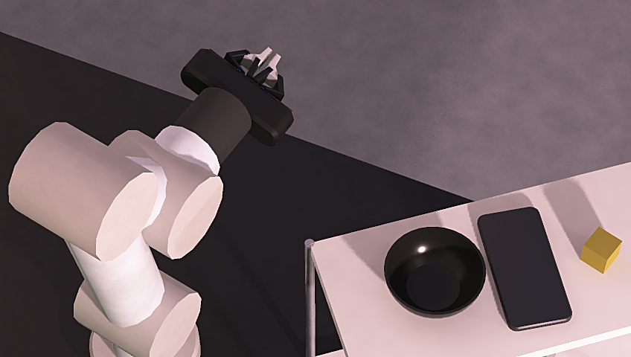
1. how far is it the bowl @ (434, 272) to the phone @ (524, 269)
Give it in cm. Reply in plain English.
The vector from the bowl @ (434, 272) to the phone @ (524, 269) has a length of 10 cm.
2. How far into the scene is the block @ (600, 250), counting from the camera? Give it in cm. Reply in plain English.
The camera depth at the block @ (600, 250) is 173 cm.
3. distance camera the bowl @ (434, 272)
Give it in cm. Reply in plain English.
From where the picture was taken, the bowl @ (434, 272) is about 175 cm away.
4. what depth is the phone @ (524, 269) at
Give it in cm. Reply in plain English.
Seen from the camera, the phone @ (524, 269) lies at a depth of 174 cm.
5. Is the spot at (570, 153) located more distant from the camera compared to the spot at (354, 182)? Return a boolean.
True
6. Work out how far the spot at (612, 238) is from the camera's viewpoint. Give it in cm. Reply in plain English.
From the lens, the spot at (612, 238) is about 174 cm away.
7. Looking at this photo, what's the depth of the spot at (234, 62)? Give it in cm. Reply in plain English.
Relative to the camera, the spot at (234, 62) sits at a depth of 187 cm.
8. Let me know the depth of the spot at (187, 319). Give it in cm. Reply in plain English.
The depth of the spot at (187, 319) is 192 cm.
